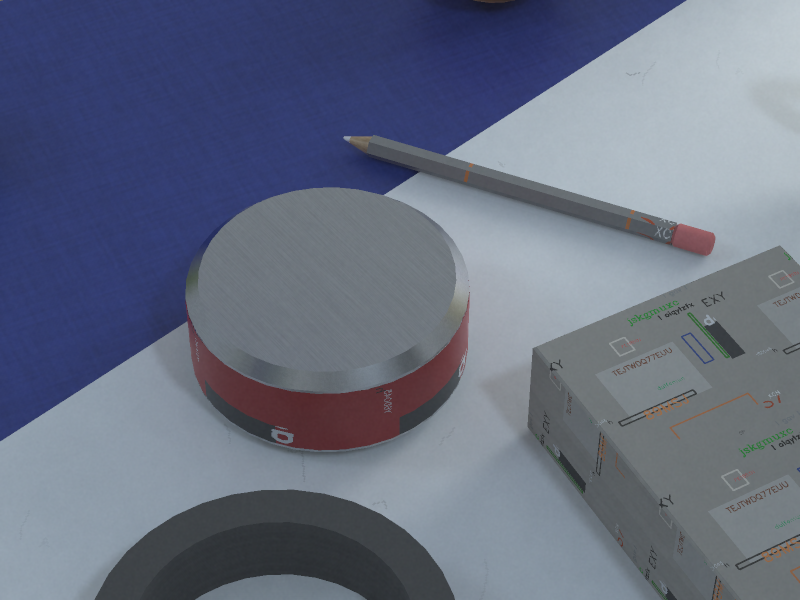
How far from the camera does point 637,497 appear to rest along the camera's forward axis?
0.578 meters

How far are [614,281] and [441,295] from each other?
78 mm

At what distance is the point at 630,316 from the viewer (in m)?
0.614

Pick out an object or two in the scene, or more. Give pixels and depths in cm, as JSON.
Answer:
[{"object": "pencil", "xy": [536, 194], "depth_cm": 69.4}]

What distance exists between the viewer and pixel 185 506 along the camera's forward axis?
612mm

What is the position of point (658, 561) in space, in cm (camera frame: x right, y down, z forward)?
(7.1, 7.2, 58.1)

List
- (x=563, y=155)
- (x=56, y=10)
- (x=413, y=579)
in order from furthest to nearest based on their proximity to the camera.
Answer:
(x=56, y=10), (x=563, y=155), (x=413, y=579)

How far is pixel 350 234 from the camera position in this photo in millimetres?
640

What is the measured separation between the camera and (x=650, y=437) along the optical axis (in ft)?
1.910

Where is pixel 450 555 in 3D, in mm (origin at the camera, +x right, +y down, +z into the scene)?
(14, 73, 599)

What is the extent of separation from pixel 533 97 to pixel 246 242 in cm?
14.7

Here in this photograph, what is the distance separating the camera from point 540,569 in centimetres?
59.6

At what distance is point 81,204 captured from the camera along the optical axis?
700mm

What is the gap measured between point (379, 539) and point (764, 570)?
0.103 meters

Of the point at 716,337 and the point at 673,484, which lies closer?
the point at 673,484

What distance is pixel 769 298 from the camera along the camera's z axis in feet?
2.031

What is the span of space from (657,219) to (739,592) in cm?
17.2

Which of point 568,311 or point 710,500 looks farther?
point 568,311
